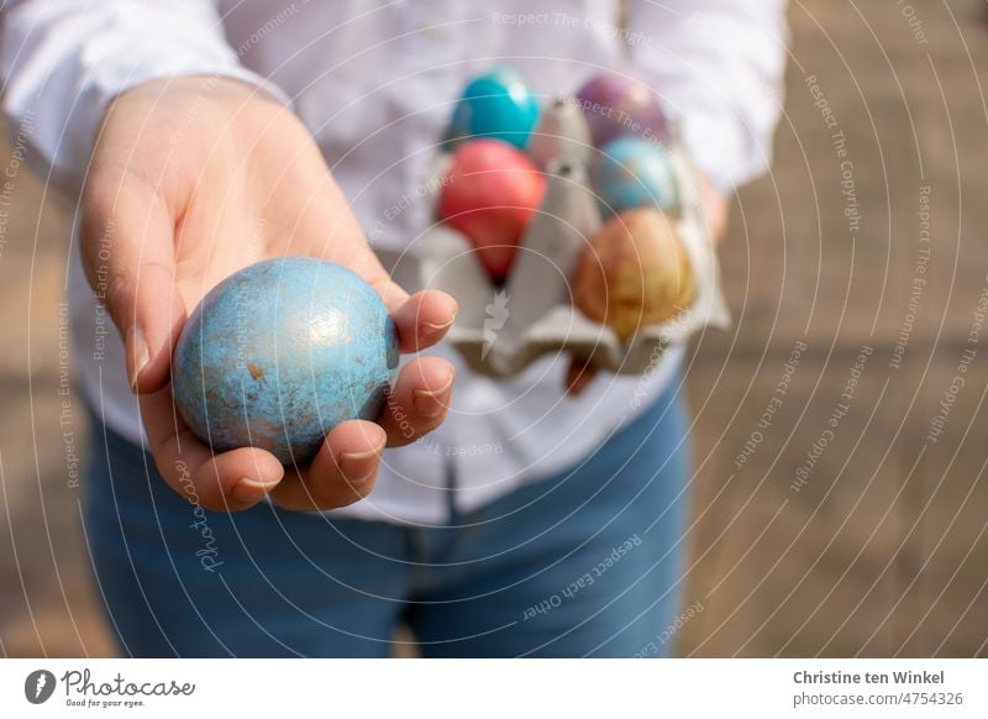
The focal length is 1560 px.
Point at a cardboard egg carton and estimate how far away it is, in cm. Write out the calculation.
Location: (555, 264)
Endpoints: (424, 284), (705, 230)
Apparent size = √((705 - 424)² + (284 - 230)²) = 286 px
Actual size ≈ 10.1 cm
Distance from the camera = focal length × actual size / apparent size = 1560 × 10.1 / 286 = 55.1 cm
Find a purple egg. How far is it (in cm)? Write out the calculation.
Location: (621, 110)
Endpoints: (577, 93), (668, 127)
Apparent size = √((668 - 577)² + (127 - 93)²) = 97 px
Actual size ≈ 3.7 cm
Distance from the camera = focal length × actual size / apparent size = 1560 × 3.7 / 97 = 59.5 cm
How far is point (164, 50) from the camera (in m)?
0.515
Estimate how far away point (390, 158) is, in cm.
54.9
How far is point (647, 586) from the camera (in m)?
0.582
